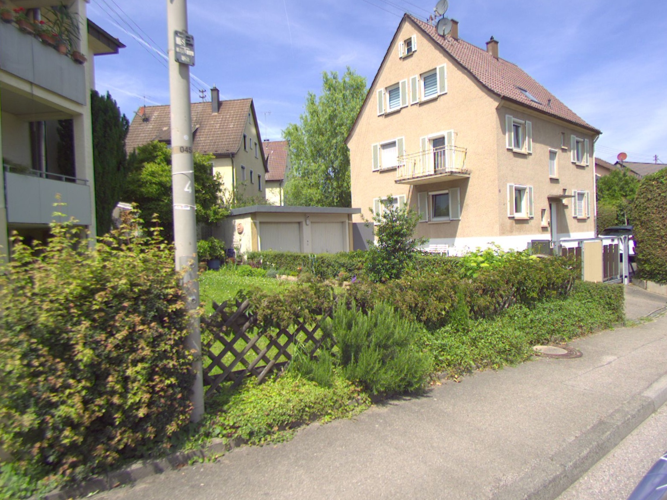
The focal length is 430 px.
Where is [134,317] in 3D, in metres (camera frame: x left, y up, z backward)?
(3.38, -1.11, -7.27)

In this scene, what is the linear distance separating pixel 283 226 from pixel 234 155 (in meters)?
16.2

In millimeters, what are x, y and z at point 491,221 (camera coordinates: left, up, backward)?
(-6419, 1142, -17516)

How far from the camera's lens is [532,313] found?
6.41 metres

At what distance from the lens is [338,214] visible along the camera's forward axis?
68.2ft

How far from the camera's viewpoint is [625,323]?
8.08 meters

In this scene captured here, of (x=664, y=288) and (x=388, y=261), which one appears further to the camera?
(x=664, y=288)

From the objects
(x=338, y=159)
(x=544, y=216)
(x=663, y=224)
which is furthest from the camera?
(x=338, y=159)

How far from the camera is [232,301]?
883 centimetres

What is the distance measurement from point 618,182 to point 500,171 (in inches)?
615

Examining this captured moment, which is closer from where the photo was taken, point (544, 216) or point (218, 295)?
point (218, 295)

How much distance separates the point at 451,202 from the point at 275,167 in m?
34.9

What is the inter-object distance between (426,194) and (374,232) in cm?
925

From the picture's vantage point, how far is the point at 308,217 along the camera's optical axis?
19386 mm

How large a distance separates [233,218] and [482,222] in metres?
10.3

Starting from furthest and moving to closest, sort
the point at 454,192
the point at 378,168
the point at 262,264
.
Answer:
the point at 378,168 > the point at 454,192 > the point at 262,264

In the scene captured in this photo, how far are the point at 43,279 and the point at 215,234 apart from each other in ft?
56.7

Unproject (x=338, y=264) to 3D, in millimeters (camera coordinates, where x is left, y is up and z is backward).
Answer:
(-146, -428, -12945)

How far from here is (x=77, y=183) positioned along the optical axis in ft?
36.0

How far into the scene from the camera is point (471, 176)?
18063 millimetres

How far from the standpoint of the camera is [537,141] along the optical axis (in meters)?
19.4

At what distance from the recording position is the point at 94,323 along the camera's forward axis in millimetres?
7146

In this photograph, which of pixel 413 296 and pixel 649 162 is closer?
pixel 413 296
